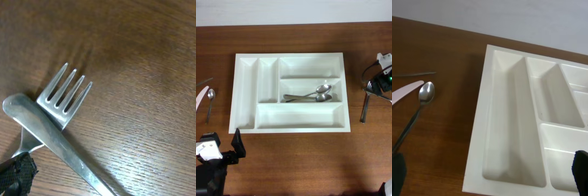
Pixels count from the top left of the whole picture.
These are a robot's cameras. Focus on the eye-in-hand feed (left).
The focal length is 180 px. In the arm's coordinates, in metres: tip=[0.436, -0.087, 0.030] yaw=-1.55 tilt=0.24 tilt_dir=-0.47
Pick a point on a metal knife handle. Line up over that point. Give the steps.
Metal knife handle: pixel (56, 142)
Where the gripper would land: (111, 133)
Offset right in the image ≈ -0.039 m
Offset up in the image ≈ -0.004 m
Image right, in the arm's axes = (cos(yaw), sin(yaw)) = (cos(-1.55), sin(-1.55)) = (0.021, -1.000)
Image up, in the arm's axes = (-sin(yaw), cos(yaw)) = (1.000, 0.021)
Move = offset right × image right + offset up × image up = -0.039 × (0.021, -1.000) + (-0.004) × (1.000, 0.021) = (-0.005, 0.039) m
Goal = tip + move = (0.436, -0.087) + (-0.005, 0.039) = (0.431, -0.048) m
Length of the move = √((-0.005)² + 0.039²) = 0.039 m
Lined up already (within 0.02 m)? 0.039 ≥ 0.02, so no
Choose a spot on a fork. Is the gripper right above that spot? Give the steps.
Fork: pixel (57, 112)
Where the gripper would land: (111, 133)
Offset right in the image ≈ -0.037 m
Offset up in the image ≈ 0.018 m
Image right, in the arm's axes = (cos(yaw), sin(yaw)) = (cos(-1.55), sin(-1.55)) = (0.021, -1.000)
Image up, in the arm's axes = (-sin(yaw), cos(yaw)) = (1.000, 0.021)
Move = offset right × image right + offset up × image up = -0.037 × (0.021, -1.000) + 0.018 × (1.000, 0.021) = (0.017, 0.037) m
Goal = tip + move = (0.436, -0.087) + (0.017, 0.037) = (0.453, -0.050) m
Length of the move = √(0.017² + 0.037²) = 0.041 m
Lined up (within 0.02 m)? 0.041 ≥ 0.02, so no
